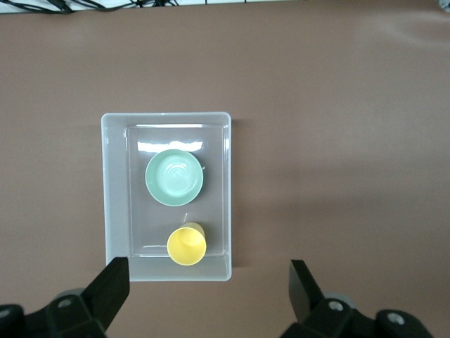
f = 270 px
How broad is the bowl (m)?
I'd put it at 0.127m.
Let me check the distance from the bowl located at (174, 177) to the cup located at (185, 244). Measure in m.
Estimated: 0.150m.
